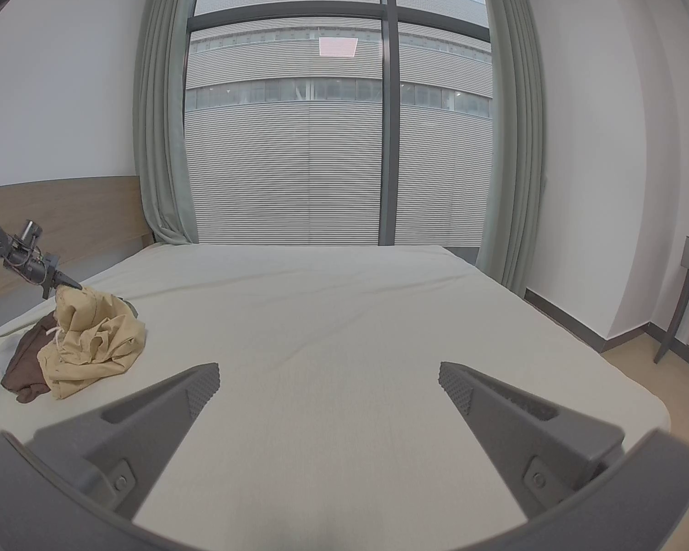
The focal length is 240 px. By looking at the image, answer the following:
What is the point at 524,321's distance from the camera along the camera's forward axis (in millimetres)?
674

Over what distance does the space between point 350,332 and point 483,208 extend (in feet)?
4.698

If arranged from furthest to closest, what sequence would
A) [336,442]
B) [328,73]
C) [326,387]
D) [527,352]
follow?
1. [328,73]
2. [527,352]
3. [326,387]
4. [336,442]

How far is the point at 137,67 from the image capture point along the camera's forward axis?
2.715 feet

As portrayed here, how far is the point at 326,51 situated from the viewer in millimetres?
1128

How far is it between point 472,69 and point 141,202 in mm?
2410

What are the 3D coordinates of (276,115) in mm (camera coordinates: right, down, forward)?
(-426, -1003, 1253)

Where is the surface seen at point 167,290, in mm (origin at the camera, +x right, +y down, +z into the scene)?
(-670, 72, 765)

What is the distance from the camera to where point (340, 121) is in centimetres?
132.0

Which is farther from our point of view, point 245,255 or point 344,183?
point 344,183

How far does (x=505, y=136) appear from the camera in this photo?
47.10 inches

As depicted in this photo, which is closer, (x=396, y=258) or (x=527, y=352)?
(x=527, y=352)

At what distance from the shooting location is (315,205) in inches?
59.18

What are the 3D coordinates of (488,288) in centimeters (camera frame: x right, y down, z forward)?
(59.6, 6.6, 90.8)

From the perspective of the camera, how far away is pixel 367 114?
132.1 centimetres

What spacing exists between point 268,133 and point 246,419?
150.4 cm

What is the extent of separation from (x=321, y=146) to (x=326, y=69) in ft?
1.718

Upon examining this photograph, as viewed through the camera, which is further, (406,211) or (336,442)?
(406,211)

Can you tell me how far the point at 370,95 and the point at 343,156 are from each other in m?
0.454

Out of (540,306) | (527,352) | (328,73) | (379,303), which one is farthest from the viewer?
(540,306)

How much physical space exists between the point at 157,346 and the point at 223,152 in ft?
4.253

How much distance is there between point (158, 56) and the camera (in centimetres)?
82.1

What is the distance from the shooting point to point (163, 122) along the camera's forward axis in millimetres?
1024
